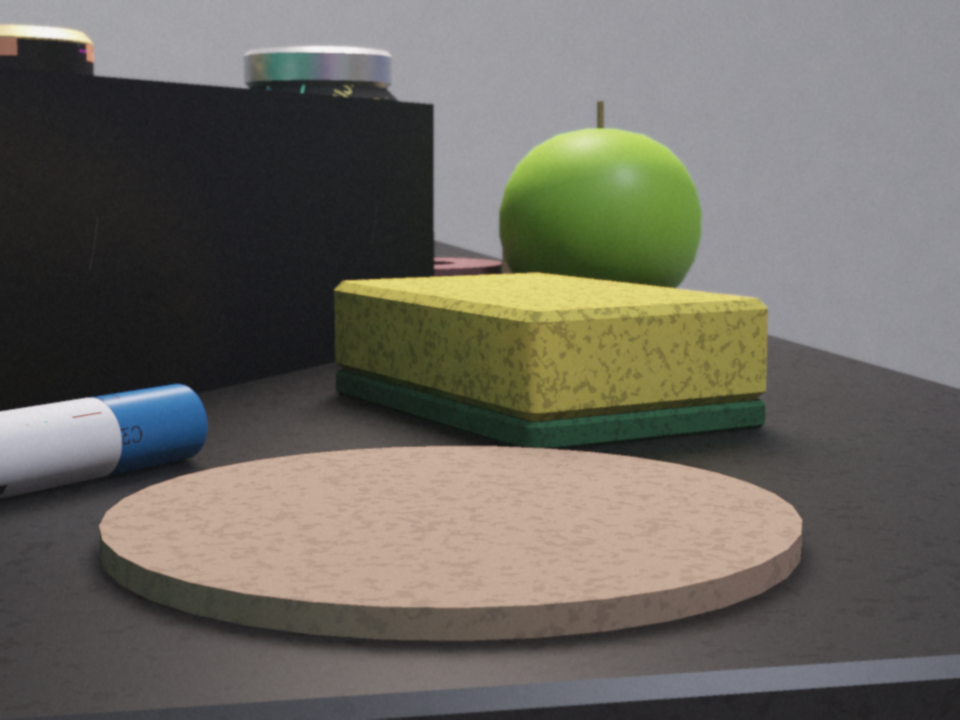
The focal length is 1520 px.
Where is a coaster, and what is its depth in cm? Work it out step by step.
Location: (450, 542)
Endpoints: (100, 543), (800, 543)
Size in pixels = 800 − 100 = 700 px
True size ≈ 9.6 cm
Distance from the camera = focal length × true size / size in pixels = 1520 × 9.6 / 700 = 20.8 cm
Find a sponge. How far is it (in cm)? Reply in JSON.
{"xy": [553, 357], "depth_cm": 29.3}
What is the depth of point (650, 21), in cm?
357.8
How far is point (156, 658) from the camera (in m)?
0.172
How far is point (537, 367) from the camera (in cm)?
29.2
